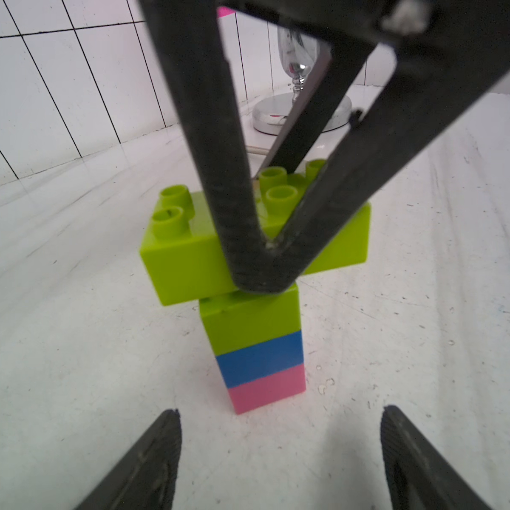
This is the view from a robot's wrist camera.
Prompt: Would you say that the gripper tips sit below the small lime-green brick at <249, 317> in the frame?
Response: yes

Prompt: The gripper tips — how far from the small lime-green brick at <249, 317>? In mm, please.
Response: 35

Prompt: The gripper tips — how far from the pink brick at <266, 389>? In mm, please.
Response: 16

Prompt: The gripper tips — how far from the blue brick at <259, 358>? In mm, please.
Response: 18

